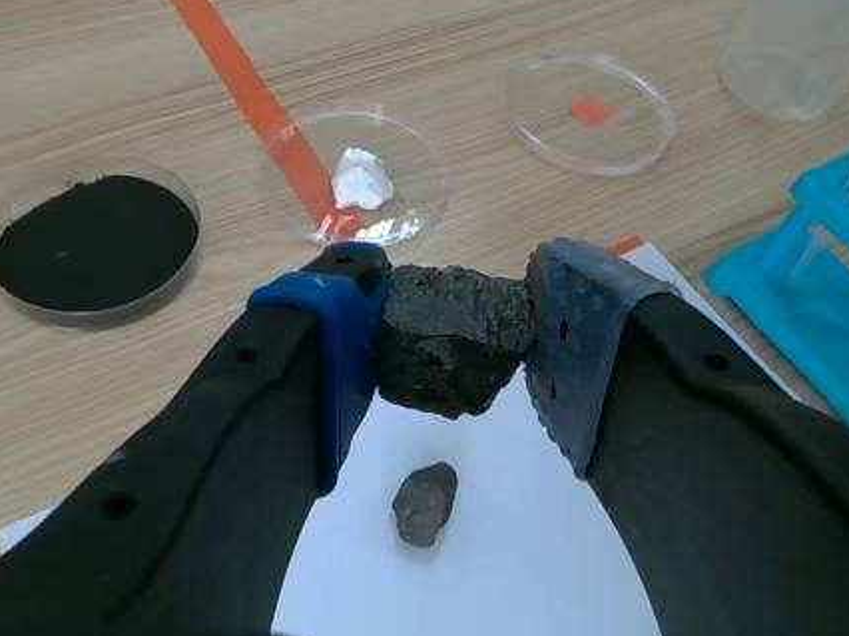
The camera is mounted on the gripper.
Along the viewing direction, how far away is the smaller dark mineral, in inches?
Estimated at 10.3 inches.
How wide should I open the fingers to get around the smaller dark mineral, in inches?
Something like 0.8 inches.
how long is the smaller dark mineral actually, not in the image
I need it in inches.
close to 1.2 inches
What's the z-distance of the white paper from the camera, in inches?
Close to 10.3 inches.
